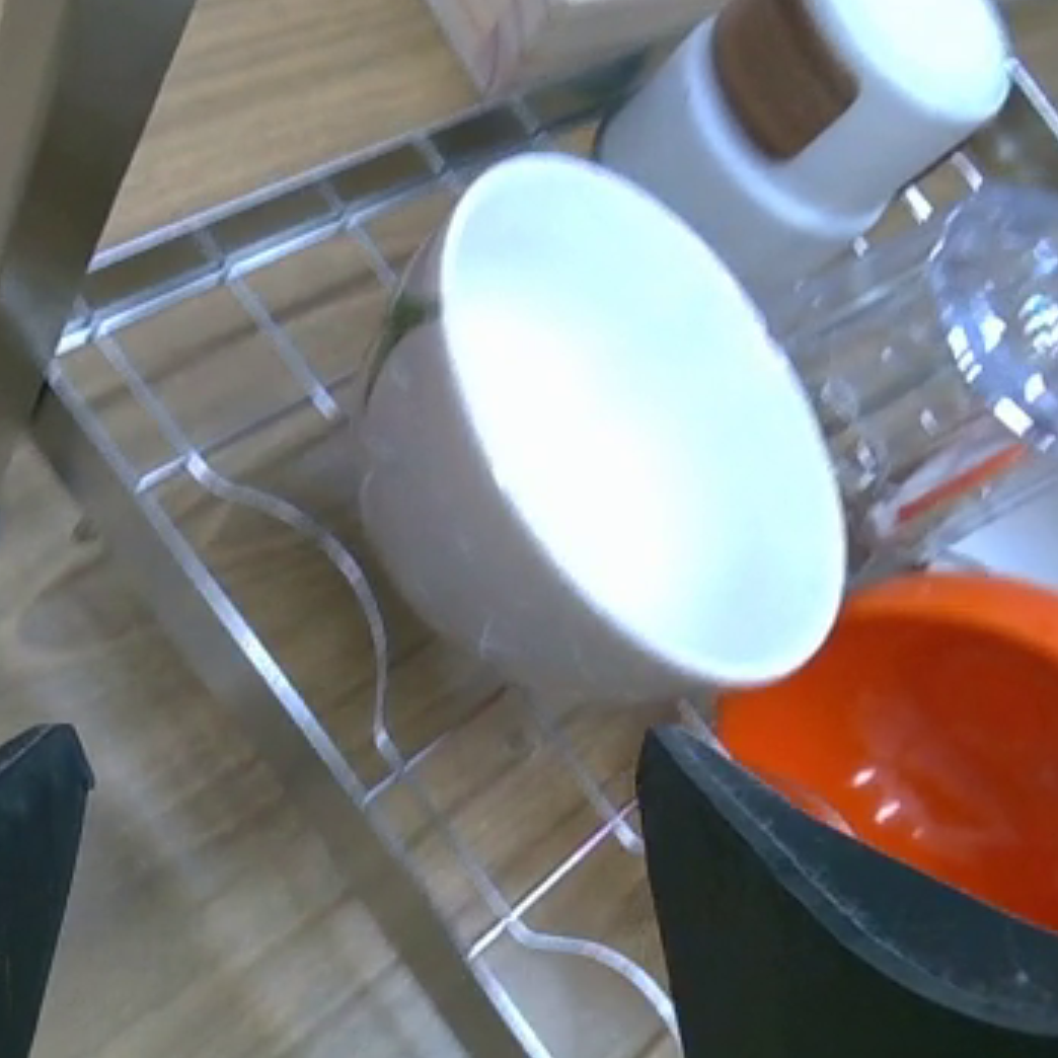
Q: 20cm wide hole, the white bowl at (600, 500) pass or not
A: Yes.
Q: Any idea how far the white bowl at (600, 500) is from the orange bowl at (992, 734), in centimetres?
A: 11.6
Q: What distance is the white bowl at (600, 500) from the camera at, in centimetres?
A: 26.1
